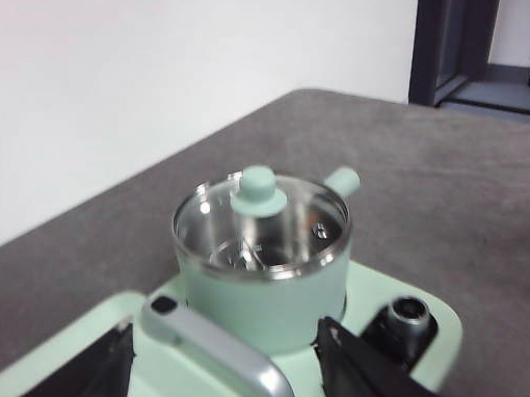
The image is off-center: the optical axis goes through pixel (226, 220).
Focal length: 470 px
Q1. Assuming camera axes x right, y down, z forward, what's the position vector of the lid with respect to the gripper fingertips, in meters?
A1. (0.014, -0.012, 0.359)

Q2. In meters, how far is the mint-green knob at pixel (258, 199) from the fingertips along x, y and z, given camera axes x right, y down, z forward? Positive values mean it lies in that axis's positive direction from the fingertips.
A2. (0.026, -0.048, 0.269)

